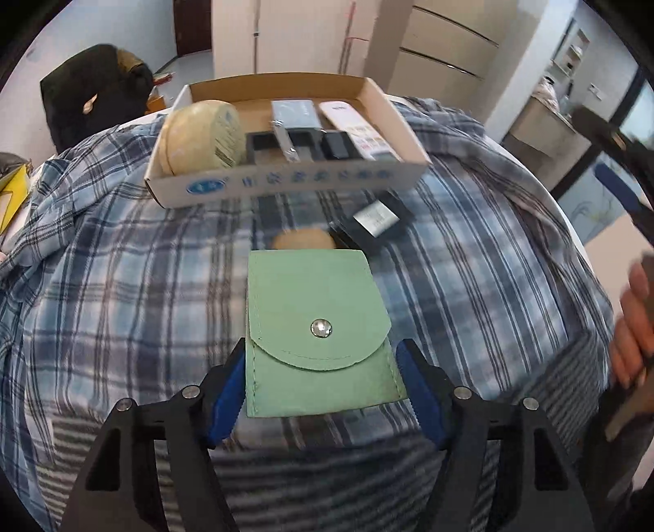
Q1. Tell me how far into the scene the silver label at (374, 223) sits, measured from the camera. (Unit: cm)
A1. 18.2 centimetres

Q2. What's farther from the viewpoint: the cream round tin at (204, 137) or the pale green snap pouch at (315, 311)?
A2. the cream round tin

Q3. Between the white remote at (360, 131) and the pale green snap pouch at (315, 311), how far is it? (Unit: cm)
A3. 20.9 centimetres

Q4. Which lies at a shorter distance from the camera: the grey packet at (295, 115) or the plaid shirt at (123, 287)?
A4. the plaid shirt

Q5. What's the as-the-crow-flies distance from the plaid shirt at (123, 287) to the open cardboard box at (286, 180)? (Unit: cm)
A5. 15.4 centimetres

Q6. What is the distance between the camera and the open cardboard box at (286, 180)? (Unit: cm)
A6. 18.7 centimetres

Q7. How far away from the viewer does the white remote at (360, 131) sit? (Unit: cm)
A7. 23.4 centimetres

